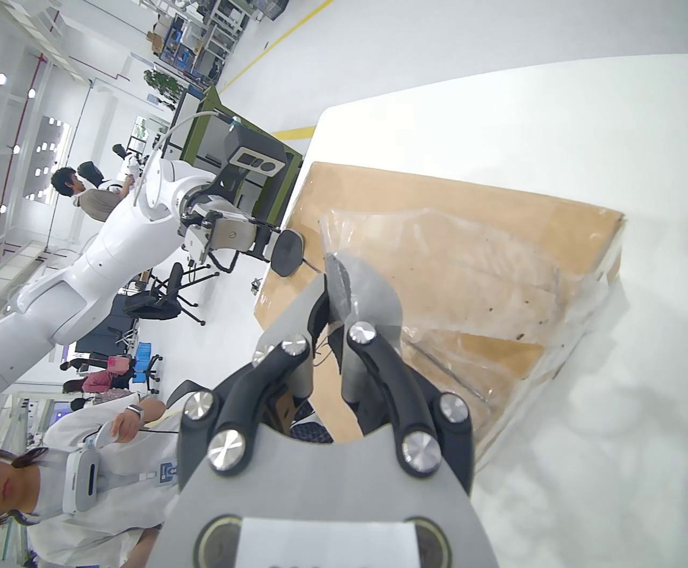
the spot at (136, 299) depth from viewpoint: 250.3 centimeters.
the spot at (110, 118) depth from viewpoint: 475.6 centimeters.
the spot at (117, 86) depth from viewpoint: 468.0 centimeters.
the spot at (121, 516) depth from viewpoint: 63.0 centimeters.
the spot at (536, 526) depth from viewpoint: 21.7 centimeters.
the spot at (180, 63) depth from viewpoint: 429.1 centimeters.
